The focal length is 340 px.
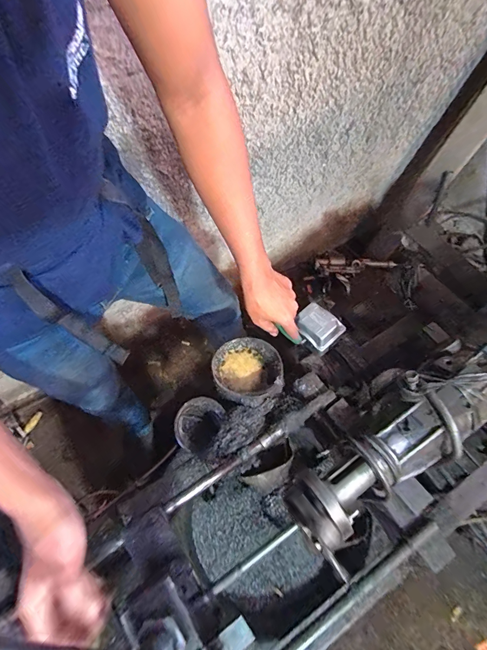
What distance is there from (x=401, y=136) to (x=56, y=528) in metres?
1.413

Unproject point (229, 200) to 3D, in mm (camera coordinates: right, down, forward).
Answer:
(-17, -151, 419)

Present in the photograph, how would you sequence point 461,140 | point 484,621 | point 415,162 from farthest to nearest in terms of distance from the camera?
point 415,162 > point 461,140 > point 484,621

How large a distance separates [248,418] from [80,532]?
10.21 inches

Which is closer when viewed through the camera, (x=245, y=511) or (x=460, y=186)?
(x=245, y=511)

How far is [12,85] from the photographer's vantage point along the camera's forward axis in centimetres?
20.0

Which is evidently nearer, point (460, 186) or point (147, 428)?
point (147, 428)

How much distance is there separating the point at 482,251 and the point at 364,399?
4.189 ft

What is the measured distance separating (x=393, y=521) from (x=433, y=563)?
59mm

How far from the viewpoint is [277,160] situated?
1001 mm

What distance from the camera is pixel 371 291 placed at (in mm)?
1418

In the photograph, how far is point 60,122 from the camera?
241mm

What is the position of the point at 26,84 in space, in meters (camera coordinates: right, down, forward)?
(-0.130, -0.145, 0.207)

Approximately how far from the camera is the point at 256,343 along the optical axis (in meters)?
0.613

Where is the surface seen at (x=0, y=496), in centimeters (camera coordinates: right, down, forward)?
(-22.6, 15.9, 31.9)

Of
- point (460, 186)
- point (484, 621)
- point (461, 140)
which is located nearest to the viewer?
point (484, 621)

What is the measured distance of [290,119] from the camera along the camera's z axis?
91.3 centimetres

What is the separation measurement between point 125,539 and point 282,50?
37.88 inches

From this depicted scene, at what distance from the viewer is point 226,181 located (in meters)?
0.403

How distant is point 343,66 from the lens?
2.846 ft

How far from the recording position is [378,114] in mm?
1056

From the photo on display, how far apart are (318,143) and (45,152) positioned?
958mm

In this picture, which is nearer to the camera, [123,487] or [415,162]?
[123,487]
